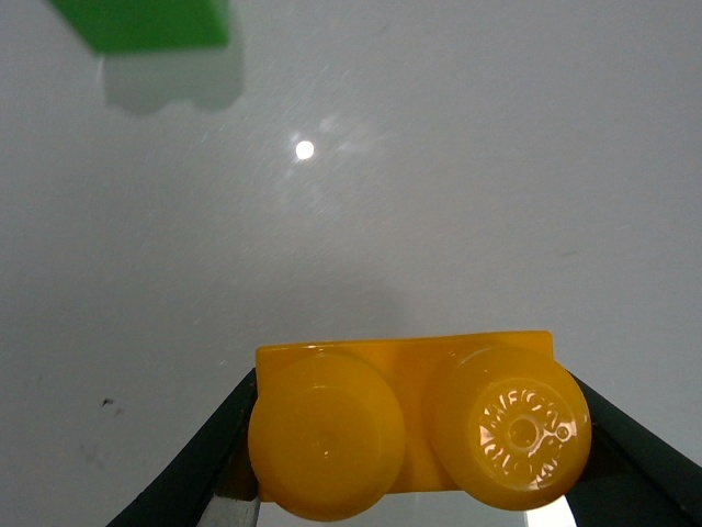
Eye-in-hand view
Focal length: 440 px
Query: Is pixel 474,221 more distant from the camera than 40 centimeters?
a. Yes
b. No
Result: b. No
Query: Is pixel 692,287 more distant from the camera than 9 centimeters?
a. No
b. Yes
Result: b. Yes
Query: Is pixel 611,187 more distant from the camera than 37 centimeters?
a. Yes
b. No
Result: b. No
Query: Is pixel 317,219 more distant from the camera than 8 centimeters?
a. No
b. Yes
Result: b. Yes
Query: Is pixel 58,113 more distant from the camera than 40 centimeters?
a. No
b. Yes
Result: a. No
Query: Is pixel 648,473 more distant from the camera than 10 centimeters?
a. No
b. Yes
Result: a. No
